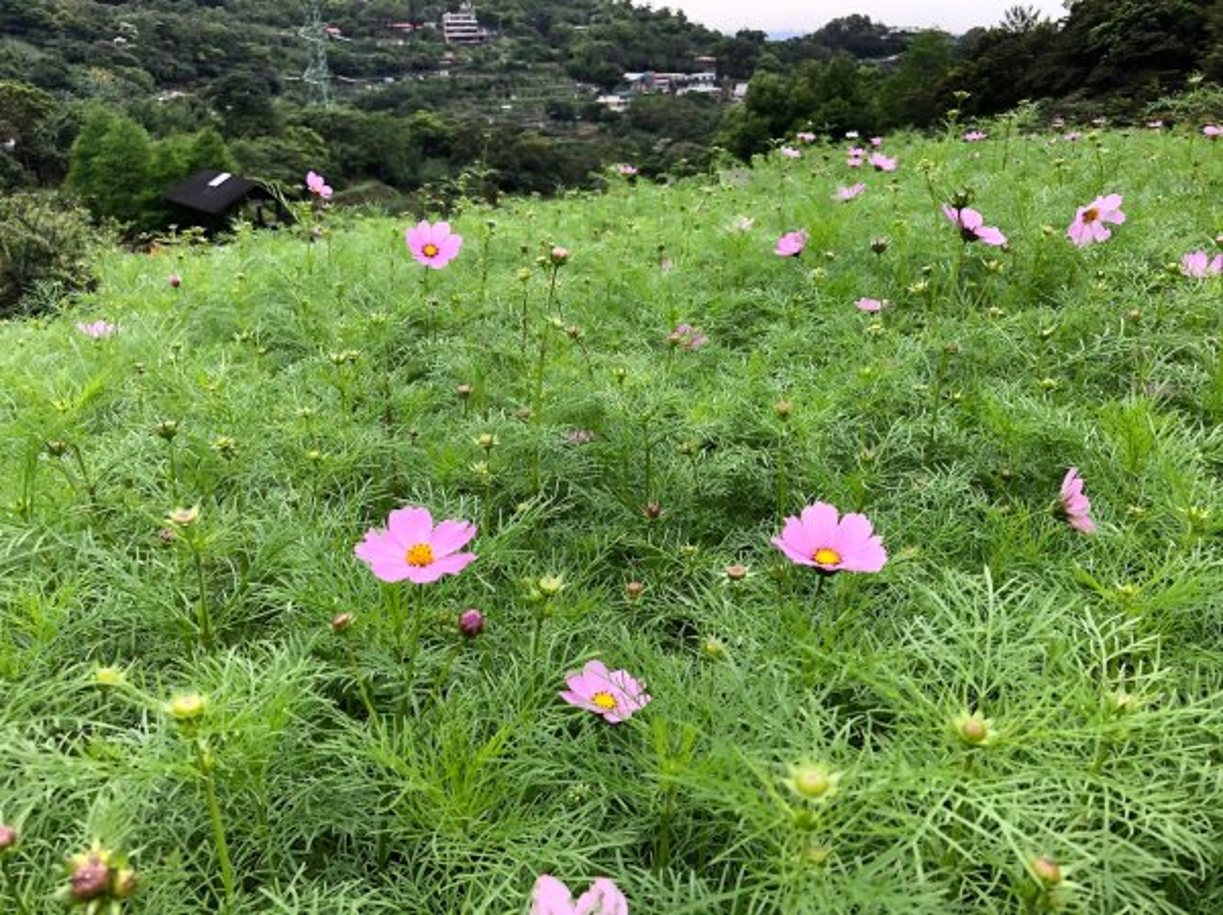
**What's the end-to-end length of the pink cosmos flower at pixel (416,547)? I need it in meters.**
approx. 0.076 m

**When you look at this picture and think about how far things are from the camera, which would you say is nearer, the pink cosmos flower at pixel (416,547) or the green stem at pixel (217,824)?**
the green stem

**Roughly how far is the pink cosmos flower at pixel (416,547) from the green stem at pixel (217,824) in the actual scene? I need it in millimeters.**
approx. 232 mm

